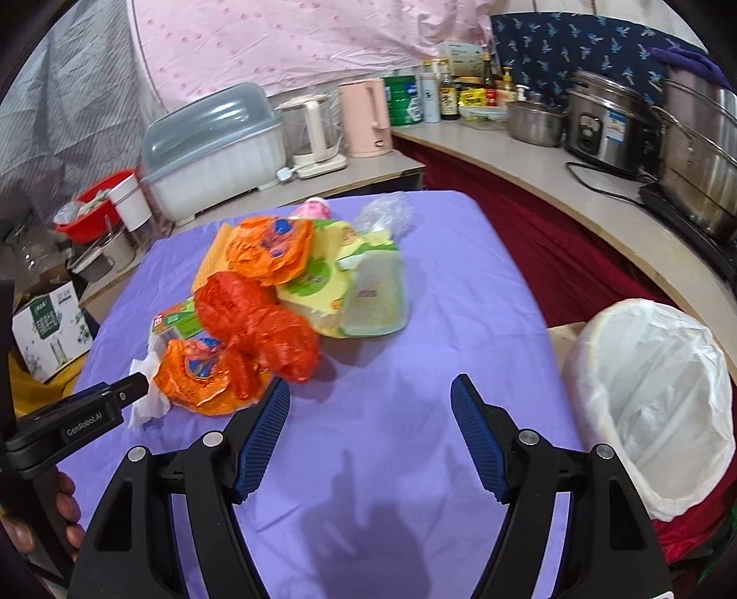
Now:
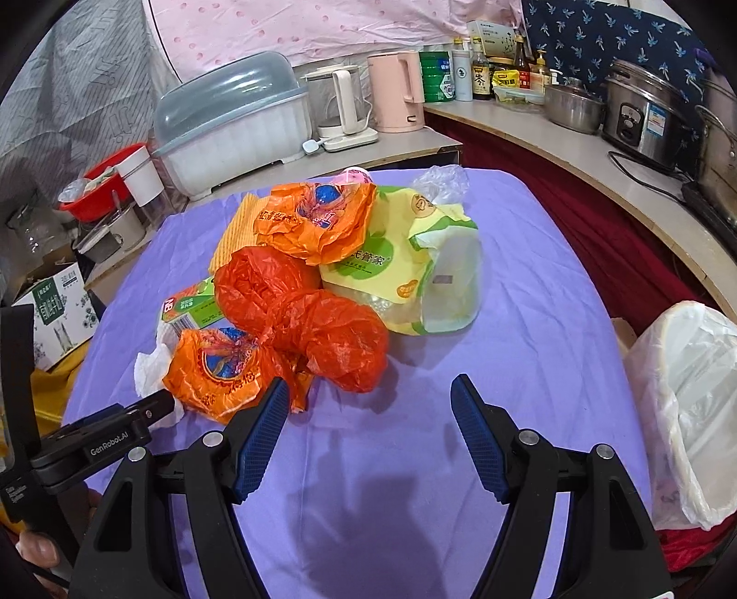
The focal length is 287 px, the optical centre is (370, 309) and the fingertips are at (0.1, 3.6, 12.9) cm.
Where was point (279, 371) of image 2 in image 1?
[242, 368]
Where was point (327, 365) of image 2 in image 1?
[272, 360]
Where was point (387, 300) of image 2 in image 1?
[323, 312]
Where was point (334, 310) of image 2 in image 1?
[277, 319]
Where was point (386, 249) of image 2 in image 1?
[325, 270]
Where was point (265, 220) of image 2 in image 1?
[234, 249]
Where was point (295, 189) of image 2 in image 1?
[260, 221]
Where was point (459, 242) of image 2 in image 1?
[378, 263]
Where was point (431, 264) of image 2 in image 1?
[352, 282]
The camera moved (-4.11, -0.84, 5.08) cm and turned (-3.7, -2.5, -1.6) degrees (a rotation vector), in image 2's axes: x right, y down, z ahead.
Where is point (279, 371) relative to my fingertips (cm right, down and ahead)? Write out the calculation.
In image 1: (242, 368)
Lens distortion: too large to triangulate
Estimated depth ≈ 18.5 cm
Right of the camera ≈ -6.2 cm
Down from the camera ≈ 4.2 cm
Offset = (right, down, depth) - fingertips = (-6.2, 4.2, 18.5) - (0.1, 3.6, 12.9) = (-6.3, 0.6, 5.6) cm
If I closed now, would that point be between the fingertips? no
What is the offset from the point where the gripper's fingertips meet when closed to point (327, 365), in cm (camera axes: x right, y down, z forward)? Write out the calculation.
In image 1: (272, 360)
Lens distortion: too large to triangulate
Estimated depth ≈ 15.7 cm
Right of the camera = (x - centre x) * depth / focal length = (327 - 370) * 15.7 / 287 = -2.4 cm
Down from the camera = (y - centre y) * depth / focal length = (365 - 309) * 15.7 / 287 = 3.1 cm
Offset = (right, down, depth) - fingertips = (-2.4, 3.1, 15.7) - (0.1, 3.6, 12.9) = (-2.5, -0.5, 2.8) cm
If I closed now, would that point be between the fingertips? no
